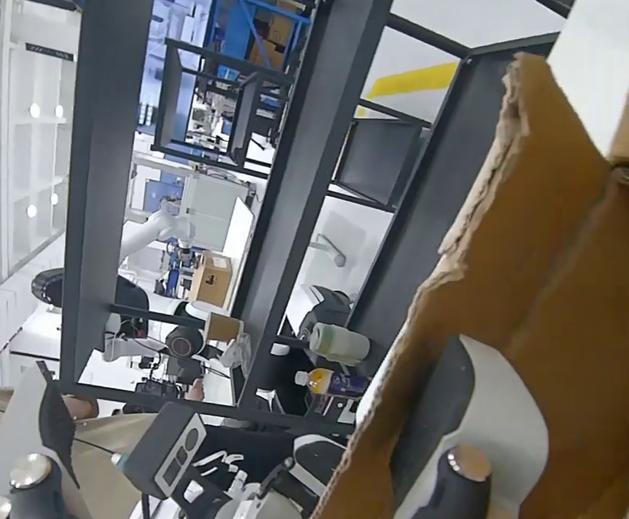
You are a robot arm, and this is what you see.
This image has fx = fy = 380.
Prompt: Can you tell how far point (462, 120) is from the camera? Use a full sentence.
Response: Measured from the camera, point (462, 120) is 916 mm away.

Prompt: Does point (126, 95) fall at a range of less than 850 mm from the camera?
Response: Yep.

Prompt: How far does point (333, 90) lie from the point of view of this shot? Use a full sentence.
Response: The distance between the lens and point (333, 90) is 590 mm.

Prompt: How far into the scene is point (427, 482), counting from the camera? Use a full sentence.
Response: The distance from the camera to point (427, 482) is 71 mm.

Prompt: Depth of point (624, 172) from the viewer? Use a full sentence.
Response: From the lens, point (624, 172) is about 160 mm away.

Prompt: Is point (610, 119) nearer the camera than point (56, 509), or is it the reverse? Use a full sentence.
Response: Point (610, 119) and point (56, 509) differ in depth, and the closer of them is point (56, 509).

Prompt: Straight-line distance, point (56, 509) to point (333, 90)? Use a full sentence.
Response: Point (56, 509) and point (333, 90) sit about 606 mm from each other.

